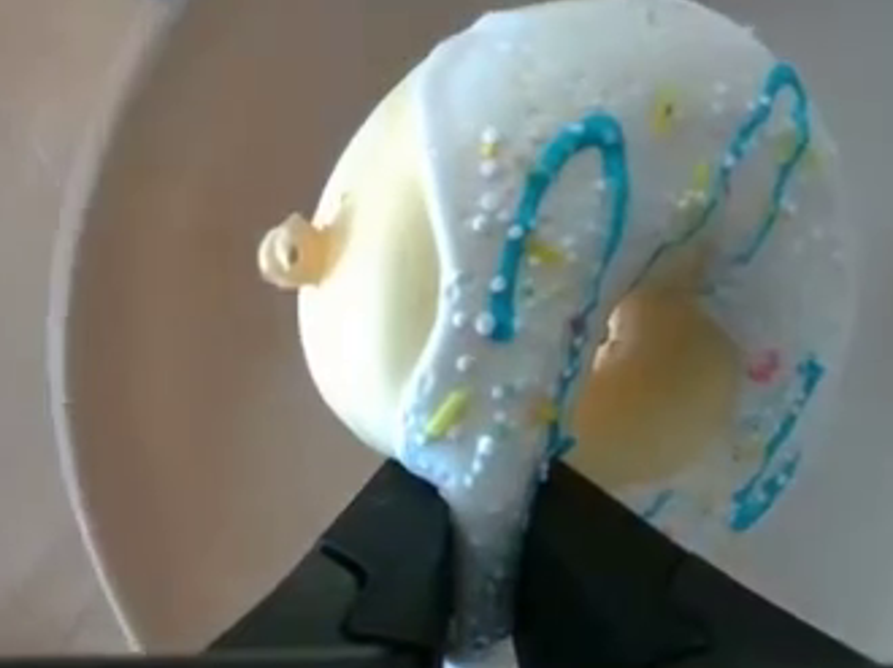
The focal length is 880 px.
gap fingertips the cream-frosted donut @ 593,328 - 28 mm
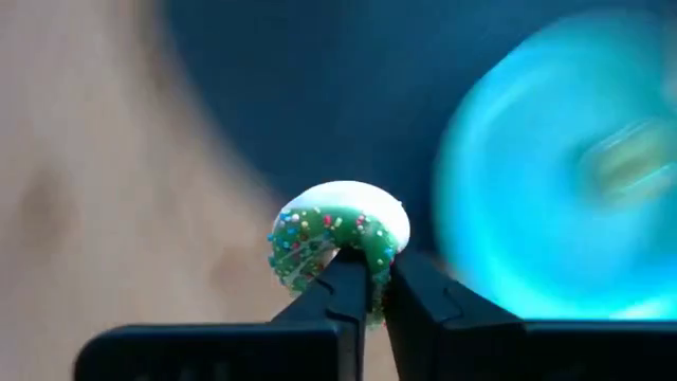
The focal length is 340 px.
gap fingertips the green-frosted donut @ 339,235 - 24 mm
